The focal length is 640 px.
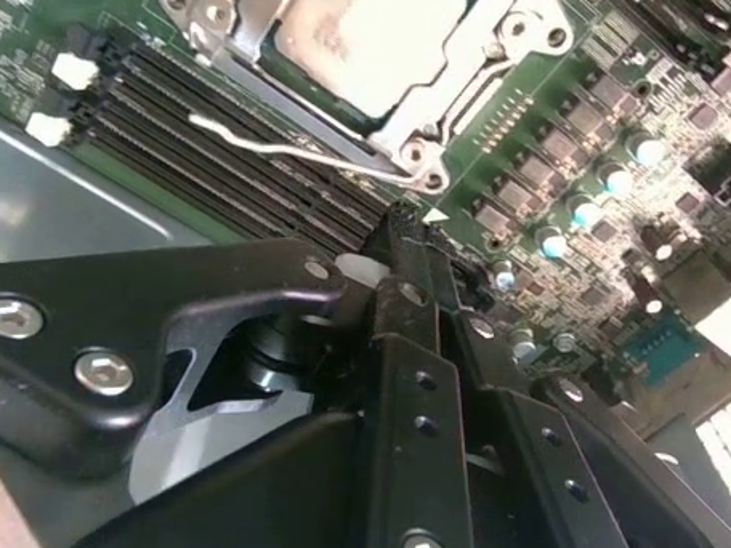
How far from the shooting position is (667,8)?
0.178 metres

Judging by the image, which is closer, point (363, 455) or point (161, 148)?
point (363, 455)

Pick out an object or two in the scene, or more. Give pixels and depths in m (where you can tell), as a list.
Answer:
- cpu cover [502, 52]: 0.184 m
- thin wire locking lever [282, 148]

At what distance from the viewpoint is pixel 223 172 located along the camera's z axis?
8.05 inches

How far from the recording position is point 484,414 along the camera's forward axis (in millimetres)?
100

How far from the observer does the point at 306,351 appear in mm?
109

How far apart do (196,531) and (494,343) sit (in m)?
0.073

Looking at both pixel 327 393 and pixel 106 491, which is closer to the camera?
pixel 106 491

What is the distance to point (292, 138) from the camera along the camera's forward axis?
0.201 m

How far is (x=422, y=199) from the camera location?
0.212 metres

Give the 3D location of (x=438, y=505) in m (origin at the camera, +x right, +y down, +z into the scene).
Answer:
(0.008, 0.025, 0.069)

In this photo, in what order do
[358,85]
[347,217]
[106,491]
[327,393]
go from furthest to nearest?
[347,217] > [358,85] > [327,393] > [106,491]

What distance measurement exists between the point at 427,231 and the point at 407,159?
4.8 cm

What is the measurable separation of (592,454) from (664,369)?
0.494ft

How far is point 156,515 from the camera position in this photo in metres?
0.062

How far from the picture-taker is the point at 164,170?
0.203 metres

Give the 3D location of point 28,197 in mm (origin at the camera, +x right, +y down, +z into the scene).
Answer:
(-107, -24, 200)

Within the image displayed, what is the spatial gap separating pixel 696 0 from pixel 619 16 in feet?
0.066
